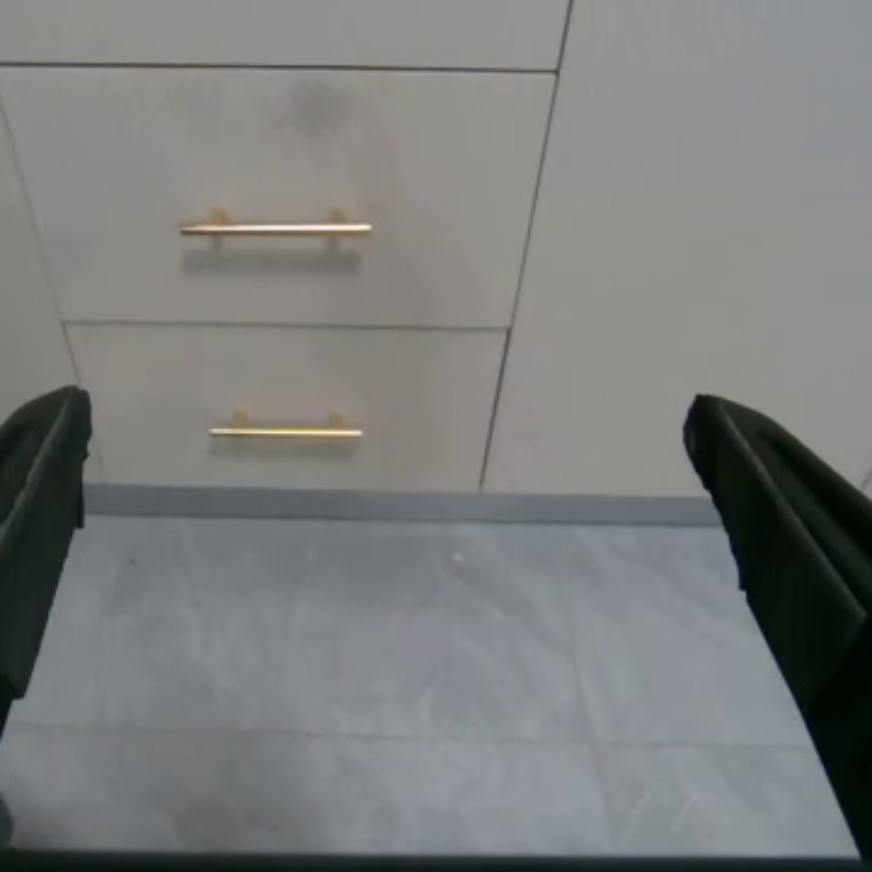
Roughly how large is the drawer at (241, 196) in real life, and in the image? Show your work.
Actual span ≈ 38.8 cm
Opposite edges: (33, 194), (532, 200)
Span in the image = √((532 − 33)² + (200 − 194)²) = 499 px
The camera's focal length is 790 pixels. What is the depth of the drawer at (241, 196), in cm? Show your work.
Distance = focal length × actual span / span in the image = 790 × 38.8 / 499 = 61.4 cm
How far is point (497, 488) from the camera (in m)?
0.819
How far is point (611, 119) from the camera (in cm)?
56.5
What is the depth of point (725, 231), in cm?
62.3
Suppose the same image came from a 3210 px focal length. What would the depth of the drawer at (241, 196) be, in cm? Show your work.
Distance = focal length × actual span / span in the image = 3210 × 38.8 / 499 = 249.6 cm
